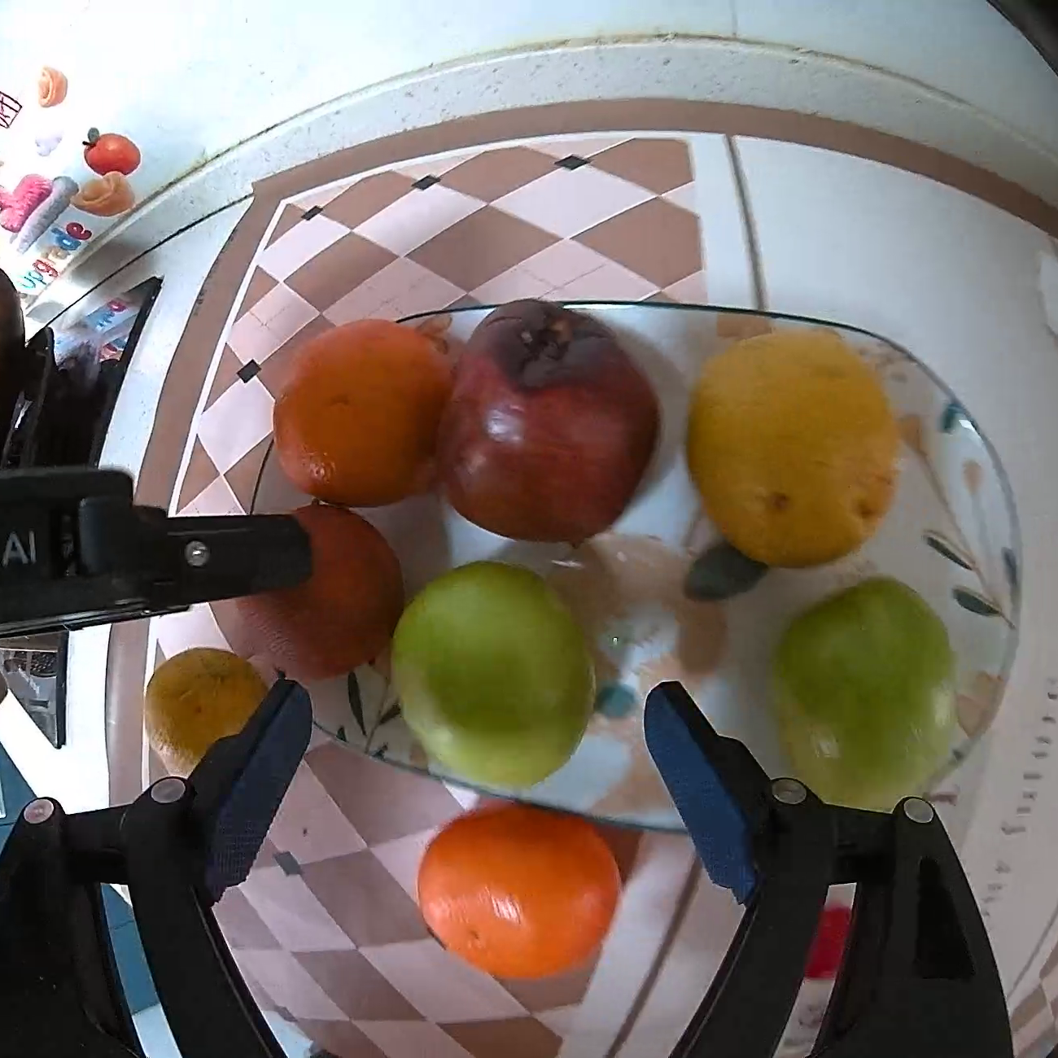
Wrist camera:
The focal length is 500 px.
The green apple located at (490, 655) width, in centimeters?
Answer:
5 cm
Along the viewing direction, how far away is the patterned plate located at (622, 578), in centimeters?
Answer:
15 cm
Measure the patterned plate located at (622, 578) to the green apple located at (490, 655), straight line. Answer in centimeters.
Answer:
6 cm
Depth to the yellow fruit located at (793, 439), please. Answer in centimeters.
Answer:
9 cm
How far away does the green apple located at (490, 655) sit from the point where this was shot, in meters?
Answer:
0.11 m
